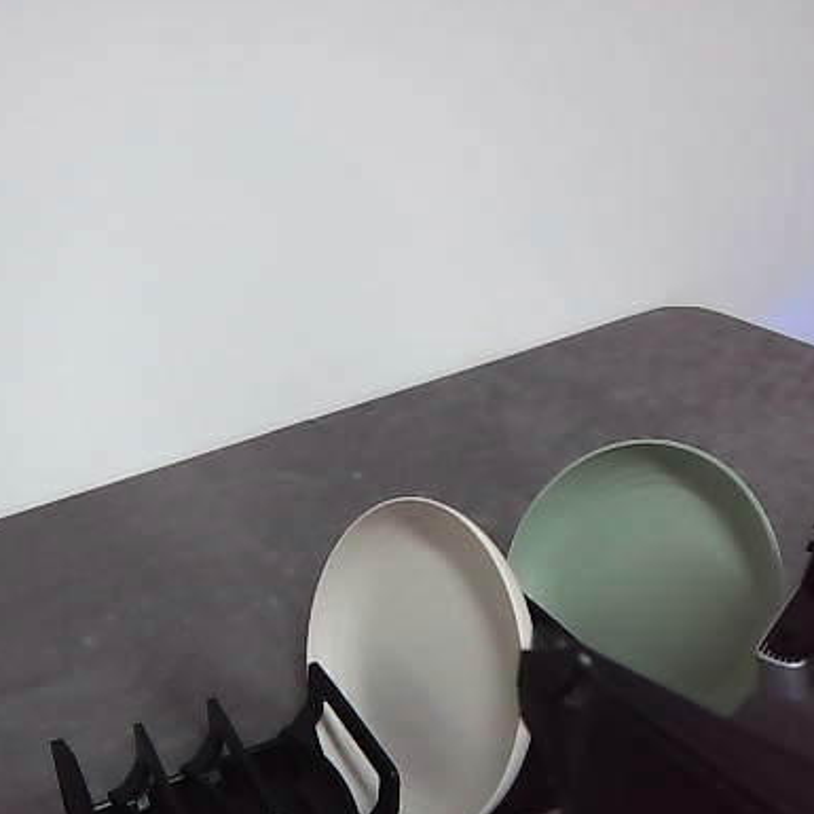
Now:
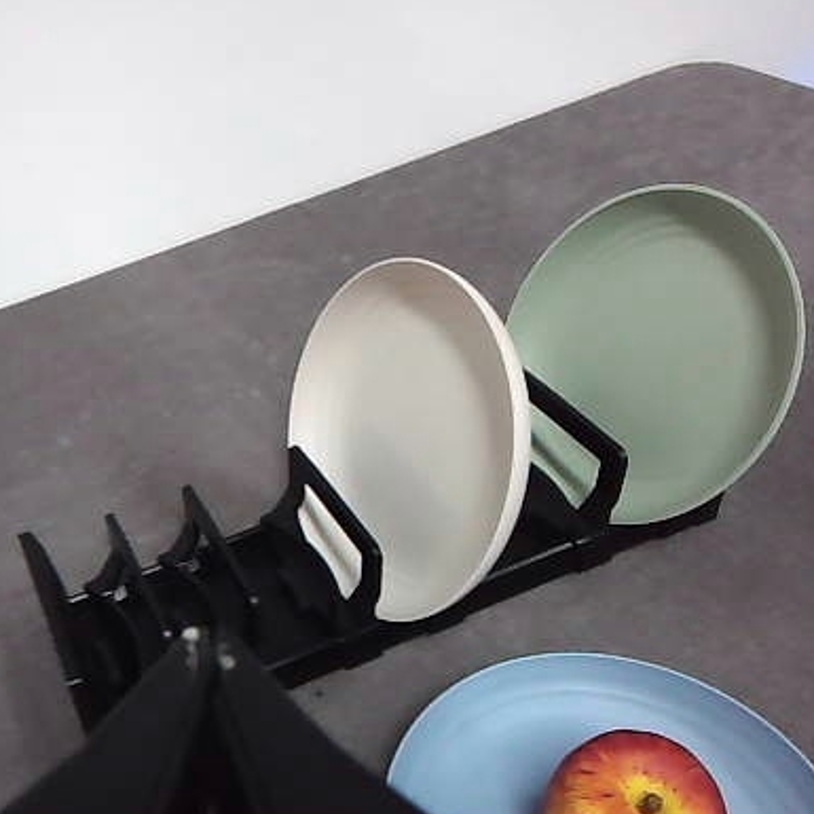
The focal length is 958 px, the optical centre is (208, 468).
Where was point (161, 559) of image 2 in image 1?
[184, 769]
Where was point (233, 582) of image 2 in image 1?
[255, 797]
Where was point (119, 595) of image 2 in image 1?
[142, 804]
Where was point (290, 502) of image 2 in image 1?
[309, 716]
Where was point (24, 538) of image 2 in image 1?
[56, 744]
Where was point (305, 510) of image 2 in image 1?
[323, 726]
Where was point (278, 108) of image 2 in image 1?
[295, 338]
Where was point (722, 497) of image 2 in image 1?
hidden
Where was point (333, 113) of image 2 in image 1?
[344, 343]
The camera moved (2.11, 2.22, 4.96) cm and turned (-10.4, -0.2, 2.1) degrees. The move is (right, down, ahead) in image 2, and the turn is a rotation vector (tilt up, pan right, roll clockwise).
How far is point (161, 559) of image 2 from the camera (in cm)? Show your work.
In image 1: (184, 769)
Lens distortion: small
With the camera's turn undone = (184, 769) rotated by (10.4, 0.2, -2.1) degrees = (196, 587)
Shift in x = 196 - 161 = 35 px
Pixels from centre = 196 - 208 = -12 px
Depth = (focal length × move right - pixels from centre × move ahead) / shift = (958 × 2.11 - (-12) × 4.96) / 35 = (2021.38 - (-59.52)) / 35 = 2080.9 / 35 = 59.5 cm
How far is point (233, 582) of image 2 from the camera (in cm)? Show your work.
In image 1: (255, 797)
Lens distortion: small
With the camera's turn undone = (255, 797) rotated by (10.4, 0.2, -2.1) degrees = (265, 610)
Shift in x = 265 - 233 = 32 px
Pixels from centre = 265 - 208 = 57 px
Depth = (focal length × move right - pixels from centre × move ahead) / shift = (958 × 2.11 - 57 × 4.96) / 32 = (2021.38 - 282.72) / 32 = 1738.66 / 32 = 54.3 cm
